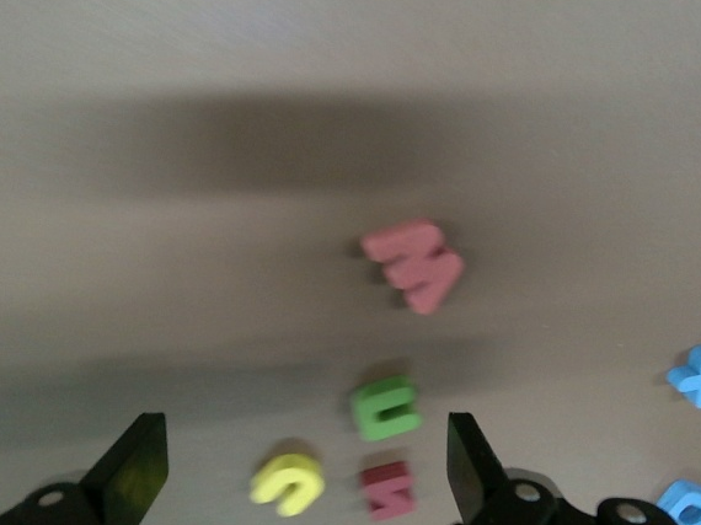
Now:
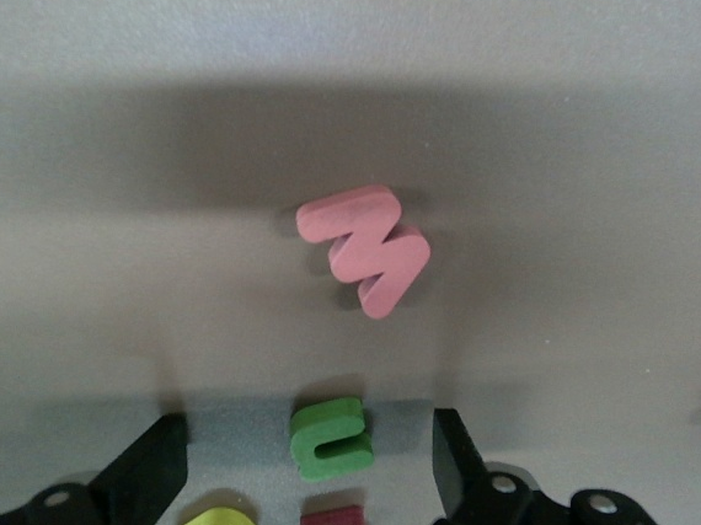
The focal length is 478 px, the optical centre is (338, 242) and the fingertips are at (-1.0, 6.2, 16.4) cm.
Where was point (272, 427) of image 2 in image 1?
[338, 395]
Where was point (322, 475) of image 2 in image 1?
[379, 434]
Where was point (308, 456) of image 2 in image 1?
[367, 420]
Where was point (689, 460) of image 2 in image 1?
[654, 414]
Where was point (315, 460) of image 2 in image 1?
[372, 422]
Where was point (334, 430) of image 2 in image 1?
[387, 401]
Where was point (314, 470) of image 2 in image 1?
[372, 430]
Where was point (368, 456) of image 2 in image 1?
[414, 419]
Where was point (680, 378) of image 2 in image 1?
[645, 349]
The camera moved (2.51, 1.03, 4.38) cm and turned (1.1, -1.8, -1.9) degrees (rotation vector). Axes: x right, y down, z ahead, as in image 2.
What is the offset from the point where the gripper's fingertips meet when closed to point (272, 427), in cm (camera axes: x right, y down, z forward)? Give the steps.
Same point in image 1: (338, 395)
Lens distortion: small
Without the rotation = (338, 395) rotated by (-1.1, 1.8, 1.9) degrees = (348, 405)
Disparity in x = 348 − 272 = 76 px
Pixels from centre = 348 − 338 = 10 px
Depth = (focal length × move right − pixels from centre × move ahead) / disparity = (478 × 2.51 − 10 × 4.38) / 76 = (1199.78 − 43.8) / 76 = 1155.98 / 76 = 15.2 cm
Right of the camera = (x − centre x) × depth / focal length = (272 − 338) × 15.2 / 478 = -2.1 cm
Down from the camera = (y − centre y) × depth / focal length = (427 − 242) × 15.2 / 478 = 5.9 cm
From the fingertips = (right, down, depth) − fingertips = (-2.1, 5.9, 15.2) − (-1.0, 6.2, 16.4) = (-1.1, -0.3, -1.2) cm
Between the fingers? yes
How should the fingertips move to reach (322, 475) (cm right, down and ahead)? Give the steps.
Same point in image 1: (379, 434)
Lens distortion: small
Without the rotation = (379, 434) rotated by (-1.1, 1.8, 1.9) degrees = (388, 447)
Disparity in x = 388 − 322 = 66 px
Pixels from centre = 388 − 338 = 50 px
Depth = (focal length × move right − pixels from centre × move ahead) / disparity = (478 × 2.51 − 50 × 4.38) / 66 = (1199.78 − 219) / 66 = 980.78 / 66 = 14.9 cm
Right of the camera = (x − centre x) × depth / focal length = (322 − 338) × 14.9 / 478 = -0.5 cm
Down from the camera = (y − centre y) × depth / focal length = (475 − 242) × 14.9 / 478 = 7.3 cm
From the fingertips = (right, down, depth) − fingertips = (-0.5, 7.3, 14.9) − (-1.0, 6.2, 16.4) = (0.5, 1.1, -1.5) cm
Between the fingers? yes
